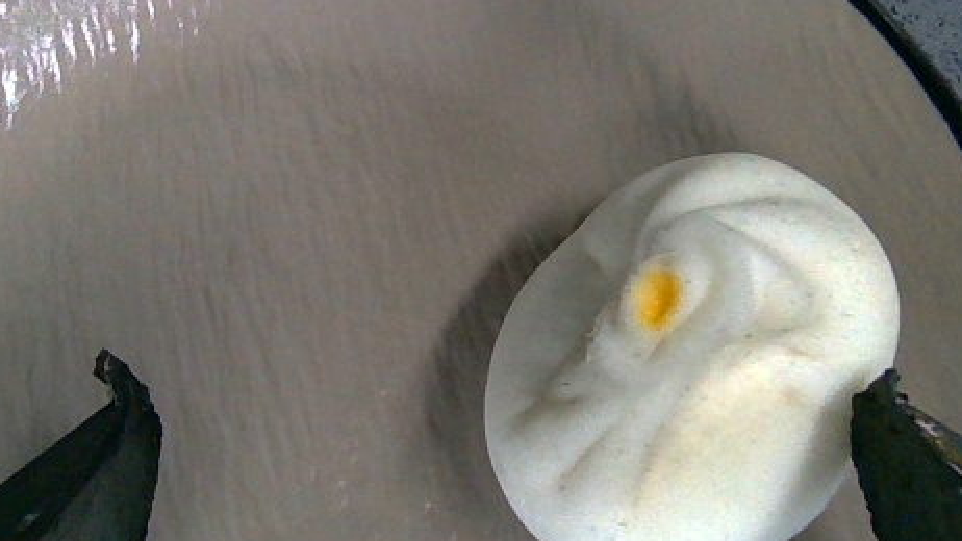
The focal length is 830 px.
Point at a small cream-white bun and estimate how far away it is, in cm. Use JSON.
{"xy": [686, 354], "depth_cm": 9.7}
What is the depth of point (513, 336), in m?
0.116
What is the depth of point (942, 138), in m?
0.118
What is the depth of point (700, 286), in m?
0.097
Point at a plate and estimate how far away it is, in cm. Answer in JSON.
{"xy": [232, 80], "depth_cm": 15.6}
